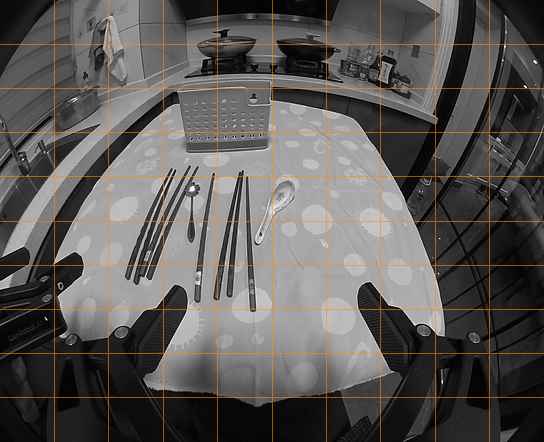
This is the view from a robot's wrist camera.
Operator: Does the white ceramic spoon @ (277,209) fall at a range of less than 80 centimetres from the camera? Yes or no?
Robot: Yes
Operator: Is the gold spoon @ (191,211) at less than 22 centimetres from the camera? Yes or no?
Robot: No
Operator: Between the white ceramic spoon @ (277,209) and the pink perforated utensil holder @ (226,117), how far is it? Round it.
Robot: Roughly 22 centimetres
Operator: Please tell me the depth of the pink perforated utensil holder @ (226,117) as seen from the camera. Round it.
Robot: Roughly 37 centimetres
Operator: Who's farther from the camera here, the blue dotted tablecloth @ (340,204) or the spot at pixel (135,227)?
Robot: The blue dotted tablecloth @ (340,204)
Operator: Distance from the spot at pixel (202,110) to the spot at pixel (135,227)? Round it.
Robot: Roughly 25 centimetres
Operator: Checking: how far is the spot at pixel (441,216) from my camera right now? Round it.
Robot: Roughly 148 centimetres
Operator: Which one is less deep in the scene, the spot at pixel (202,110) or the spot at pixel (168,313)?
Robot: The spot at pixel (168,313)
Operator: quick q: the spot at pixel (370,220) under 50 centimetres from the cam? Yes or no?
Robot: Yes
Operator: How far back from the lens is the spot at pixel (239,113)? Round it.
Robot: Roughly 37 centimetres
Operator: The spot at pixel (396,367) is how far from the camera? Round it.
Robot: Roughly 6 centimetres
